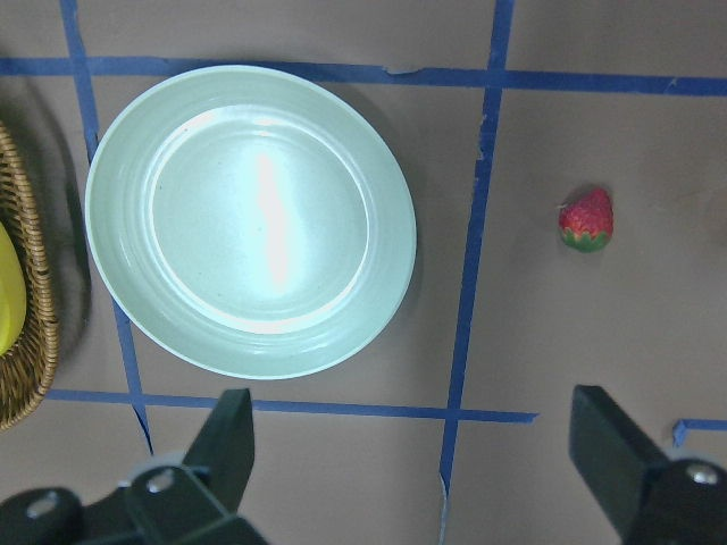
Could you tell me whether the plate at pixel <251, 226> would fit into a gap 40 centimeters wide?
yes
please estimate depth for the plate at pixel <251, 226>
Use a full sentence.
The depth of the plate at pixel <251, 226> is 33.4 centimeters.
